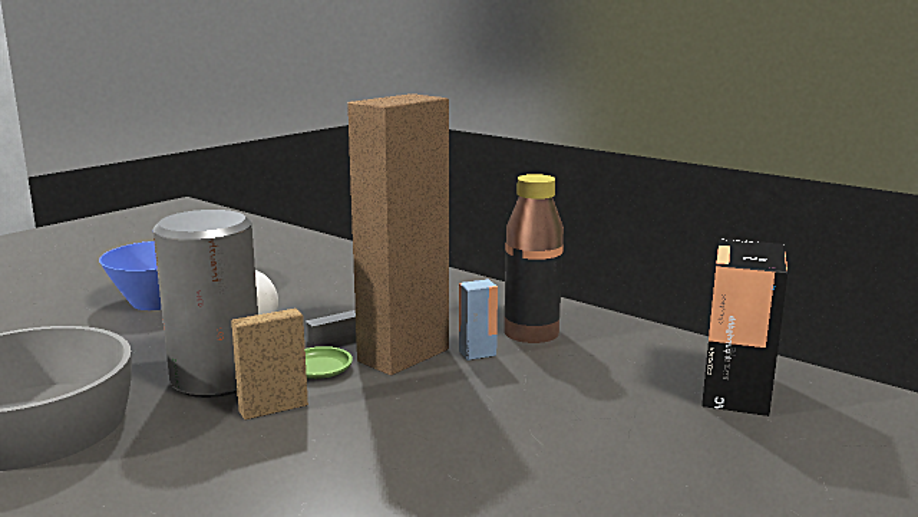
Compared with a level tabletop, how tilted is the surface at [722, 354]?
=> 90°
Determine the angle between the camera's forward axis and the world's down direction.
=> 72°
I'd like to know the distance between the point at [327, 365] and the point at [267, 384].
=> 8.3 cm
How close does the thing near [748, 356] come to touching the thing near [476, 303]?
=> 15.8 cm
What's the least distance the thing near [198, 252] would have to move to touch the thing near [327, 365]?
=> 1.7 cm
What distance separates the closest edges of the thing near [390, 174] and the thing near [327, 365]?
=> 0.5 cm
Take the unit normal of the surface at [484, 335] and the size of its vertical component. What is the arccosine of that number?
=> 90°
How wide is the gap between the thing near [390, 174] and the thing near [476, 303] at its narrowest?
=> 0.9 cm
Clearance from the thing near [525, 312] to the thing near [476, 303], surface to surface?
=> 2.7 cm
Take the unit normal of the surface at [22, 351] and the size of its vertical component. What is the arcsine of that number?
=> 8°
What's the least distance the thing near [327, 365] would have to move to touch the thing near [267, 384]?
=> 2.2 cm
